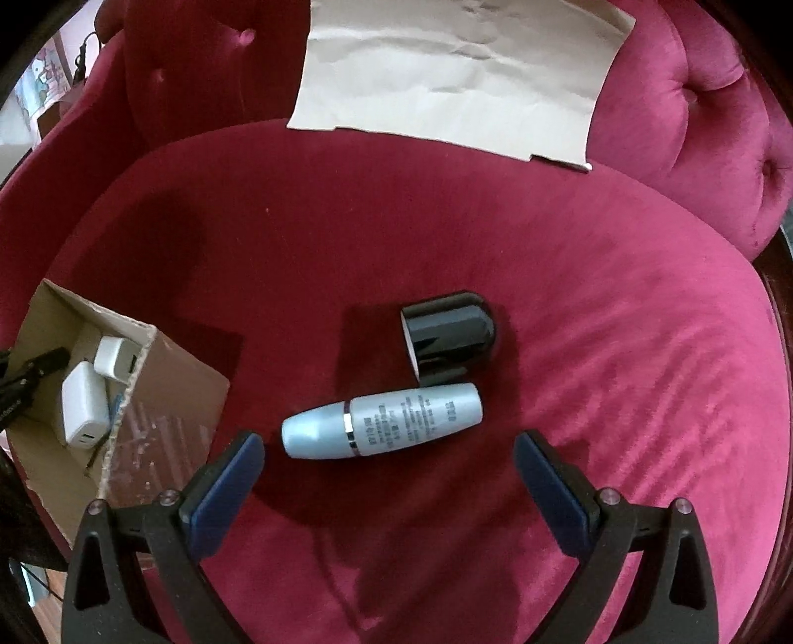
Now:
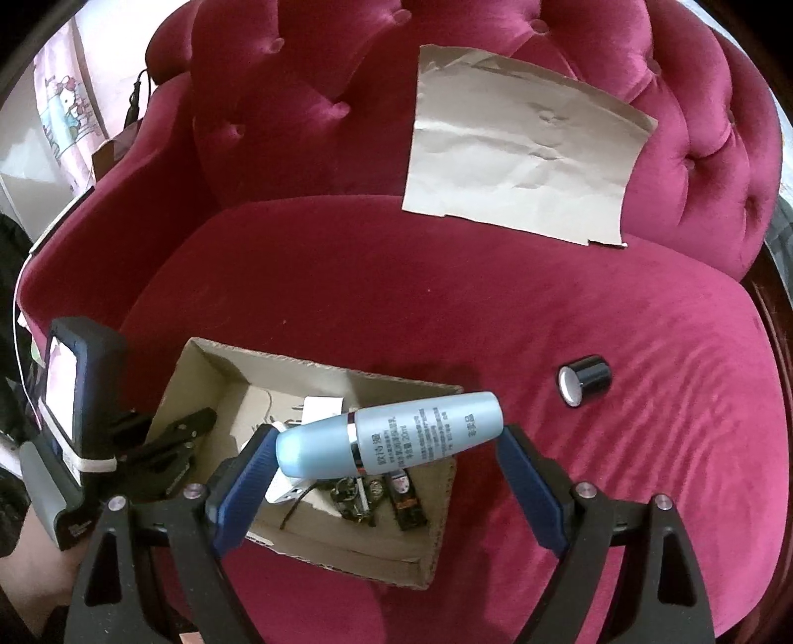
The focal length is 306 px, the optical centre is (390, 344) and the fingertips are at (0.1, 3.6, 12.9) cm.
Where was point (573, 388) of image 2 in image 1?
[411, 348]
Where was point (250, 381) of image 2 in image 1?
[98, 325]
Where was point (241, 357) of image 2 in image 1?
[82, 303]
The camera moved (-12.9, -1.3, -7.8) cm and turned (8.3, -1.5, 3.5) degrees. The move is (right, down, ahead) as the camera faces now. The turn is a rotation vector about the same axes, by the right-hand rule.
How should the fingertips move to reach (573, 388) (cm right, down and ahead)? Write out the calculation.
Match in image 1: (411, 348)
Lens distortion: too large to triangulate
Estimated depth ≈ 20.8 cm
Right of the camera ≈ 14.4 cm
Down from the camera ≈ 3.4 cm
Offset = (right, down, depth) - fingertips = (14.4, 3.4, 20.8) - (0.1, 3.6, 12.9) = (14.3, -0.2, 7.9) cm
Between the fingers? no
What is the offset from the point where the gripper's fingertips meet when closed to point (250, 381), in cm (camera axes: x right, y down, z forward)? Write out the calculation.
Match in image 1: (98, 325)
Lens distortion: too large to triangulate
Estimated depth ≈ 25.3 cm
Right of the camera ≈ -12.5 cm
Down from the camera ≈ 3.3 cm
Offset = (right, down, depth) - fingertips = (-12.5, 3.3, 25.3) - (0.1, 3.6, 12.9) = (-12.6, -0.3, 12.4) cm
Between the fingers? no
